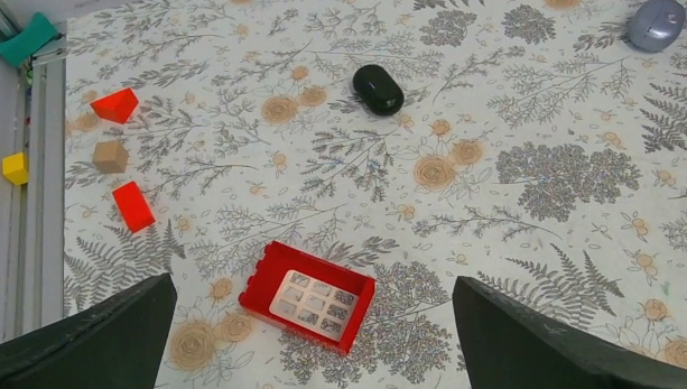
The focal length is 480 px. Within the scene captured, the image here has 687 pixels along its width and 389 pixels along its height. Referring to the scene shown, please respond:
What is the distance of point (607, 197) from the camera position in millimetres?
461

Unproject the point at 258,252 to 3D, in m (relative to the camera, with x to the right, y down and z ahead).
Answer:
(-0.081, 0.055, 0.451)

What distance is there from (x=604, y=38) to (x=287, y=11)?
1.206 ft

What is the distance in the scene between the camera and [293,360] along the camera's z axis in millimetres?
399

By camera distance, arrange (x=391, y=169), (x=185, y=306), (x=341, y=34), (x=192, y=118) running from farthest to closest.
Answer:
(x=341, y=34) → (x=192, y=118) → (x=391, y=169) → (x=185, y=306)

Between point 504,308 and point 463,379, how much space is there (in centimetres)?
30.7

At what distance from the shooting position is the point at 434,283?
0.428m

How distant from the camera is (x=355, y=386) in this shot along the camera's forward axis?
1.269 ft

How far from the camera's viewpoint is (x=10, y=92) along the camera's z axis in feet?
2.019

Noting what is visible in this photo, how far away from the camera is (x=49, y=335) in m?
0.089

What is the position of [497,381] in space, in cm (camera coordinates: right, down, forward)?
(3.6, 4.4, 11.1)

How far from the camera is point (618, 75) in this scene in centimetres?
53.2

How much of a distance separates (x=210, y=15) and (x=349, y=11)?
0.581 ft

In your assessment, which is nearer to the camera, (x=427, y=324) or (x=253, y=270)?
(x=427, y=324)

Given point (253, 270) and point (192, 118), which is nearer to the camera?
point (253, 270)

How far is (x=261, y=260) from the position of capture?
0.410 m

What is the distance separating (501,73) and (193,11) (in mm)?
388

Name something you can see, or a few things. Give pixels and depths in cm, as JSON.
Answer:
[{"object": "yellow cube", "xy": [12, 167], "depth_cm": 53.9}, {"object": "tan cube", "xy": [109, 156], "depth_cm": 48.8}]
